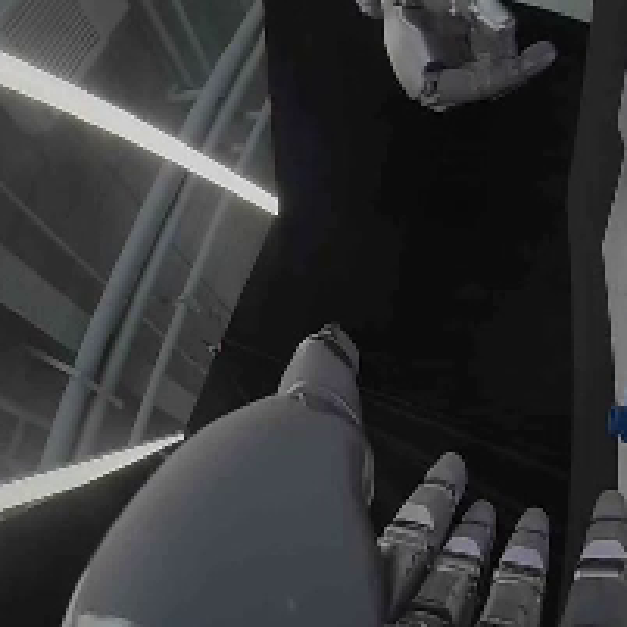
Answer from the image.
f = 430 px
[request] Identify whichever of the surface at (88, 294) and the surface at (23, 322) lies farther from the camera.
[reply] The surface at (88, 294).
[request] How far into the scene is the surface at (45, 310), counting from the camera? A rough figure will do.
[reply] 1.9 metres.
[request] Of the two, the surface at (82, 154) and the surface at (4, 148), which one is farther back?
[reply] The surface at (82, 154).
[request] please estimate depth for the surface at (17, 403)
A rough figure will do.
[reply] 1.8 metres.
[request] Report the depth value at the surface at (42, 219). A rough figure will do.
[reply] 1.9 metres.
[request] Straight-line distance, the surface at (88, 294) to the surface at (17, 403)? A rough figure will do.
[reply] 0.6 metres.
